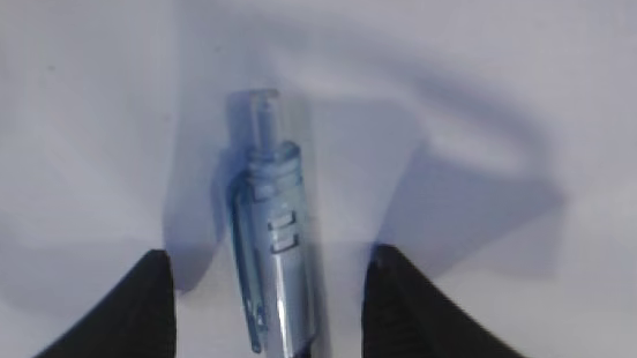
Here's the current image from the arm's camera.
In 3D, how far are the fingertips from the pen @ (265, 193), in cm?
2.2
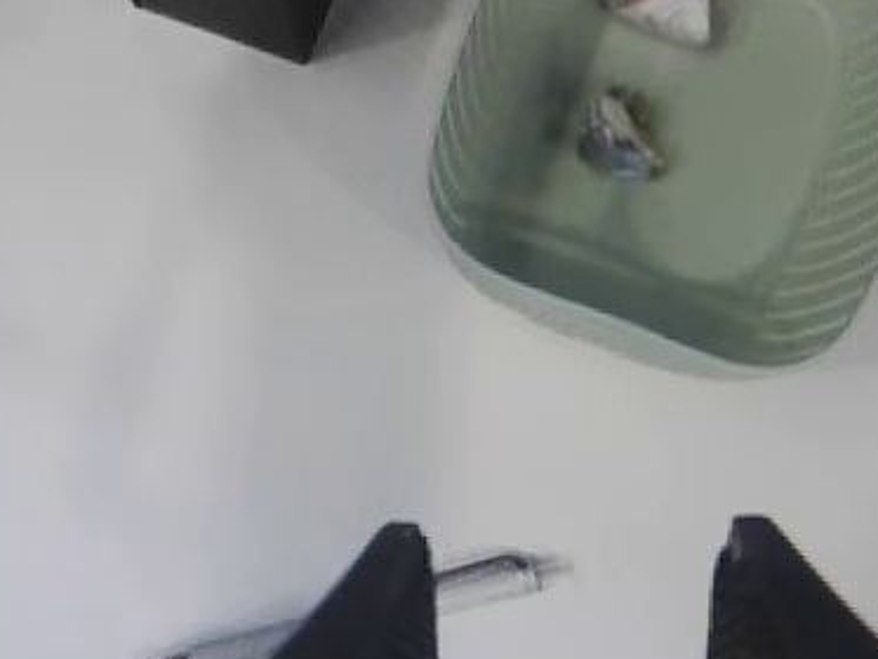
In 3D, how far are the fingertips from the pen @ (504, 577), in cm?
30.5
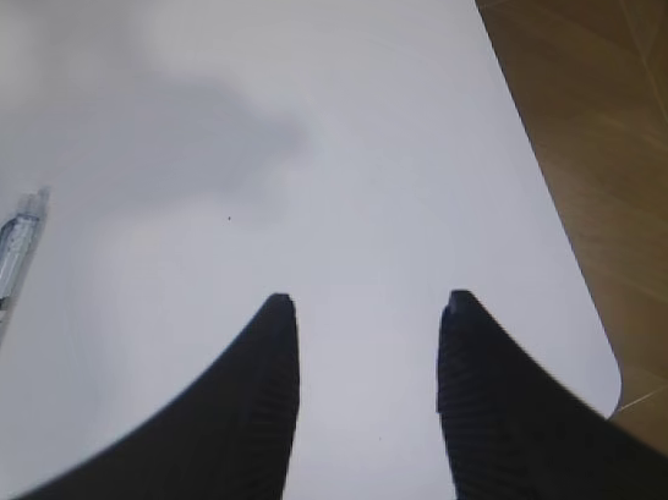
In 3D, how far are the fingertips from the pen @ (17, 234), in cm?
26.4
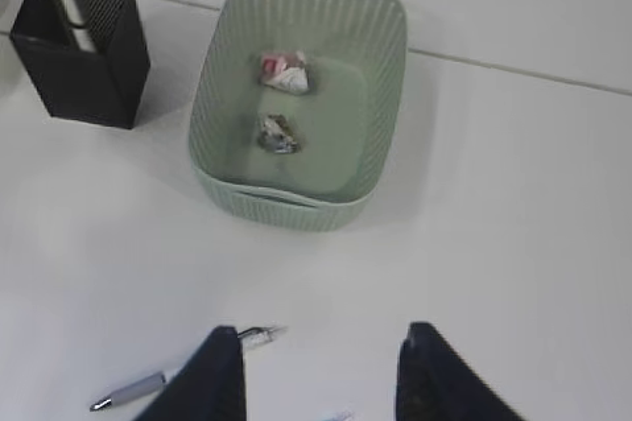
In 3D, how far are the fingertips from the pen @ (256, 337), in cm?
39.5
